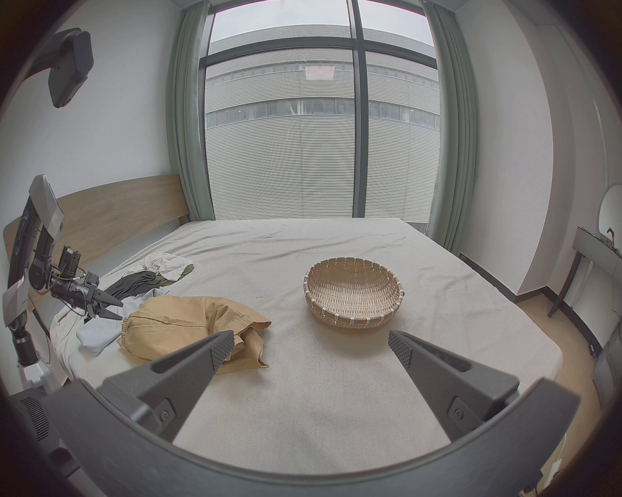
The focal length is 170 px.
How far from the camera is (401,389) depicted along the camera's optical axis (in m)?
0.231

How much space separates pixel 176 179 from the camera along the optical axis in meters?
1.203

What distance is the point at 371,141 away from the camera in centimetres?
116.6

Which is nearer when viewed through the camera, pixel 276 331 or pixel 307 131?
pixel 276 331

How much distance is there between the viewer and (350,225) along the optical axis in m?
1.170

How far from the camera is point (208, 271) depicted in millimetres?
641

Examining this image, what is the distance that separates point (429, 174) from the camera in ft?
3.989

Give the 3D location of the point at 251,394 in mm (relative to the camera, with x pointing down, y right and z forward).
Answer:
(272, -110, 242)

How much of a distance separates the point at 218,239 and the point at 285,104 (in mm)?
1235

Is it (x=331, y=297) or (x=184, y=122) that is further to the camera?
(x=184, y=122)

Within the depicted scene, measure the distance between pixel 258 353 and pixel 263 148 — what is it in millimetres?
1508

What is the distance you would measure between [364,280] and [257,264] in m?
0.433

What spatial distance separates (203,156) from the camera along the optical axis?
1237mm

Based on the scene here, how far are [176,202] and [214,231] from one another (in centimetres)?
58.3

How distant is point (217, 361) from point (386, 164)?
5.049 feet

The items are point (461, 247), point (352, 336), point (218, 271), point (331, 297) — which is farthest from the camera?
point (461, 247)

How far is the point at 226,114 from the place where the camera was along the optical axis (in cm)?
116.2

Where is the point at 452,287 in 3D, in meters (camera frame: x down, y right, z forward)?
(0.139, 0.516, 0.491)

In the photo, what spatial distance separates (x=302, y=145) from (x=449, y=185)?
1.305 meters

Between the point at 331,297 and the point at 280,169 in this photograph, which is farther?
the point at 280,169

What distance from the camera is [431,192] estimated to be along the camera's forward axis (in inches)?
50.26

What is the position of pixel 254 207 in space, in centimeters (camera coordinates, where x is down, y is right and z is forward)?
(-38.0, -52.4, 148.6)

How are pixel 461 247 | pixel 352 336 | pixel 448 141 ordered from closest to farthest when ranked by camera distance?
pixel 352 336
pixel 448 141
pixel 461 247
